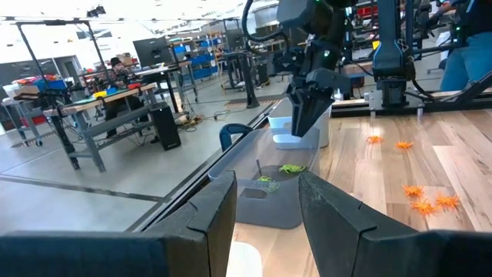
> In which lateral direction, left or right, does the green spider at <289, 168> sit relative to the gripper? Tell me briefly.
Right, judging by the image.
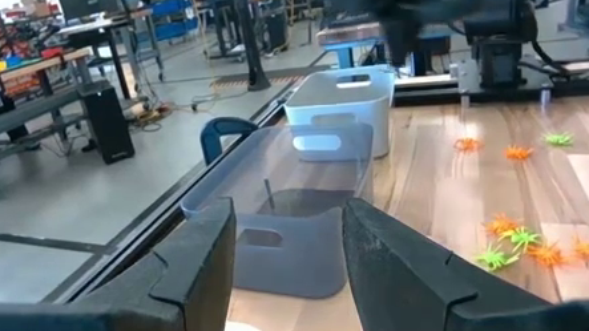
> In which lateral direction, left or right, does the green spider at <521, 235> sit relative to the gripper? Tell me briefly.
Right, judging by the image.
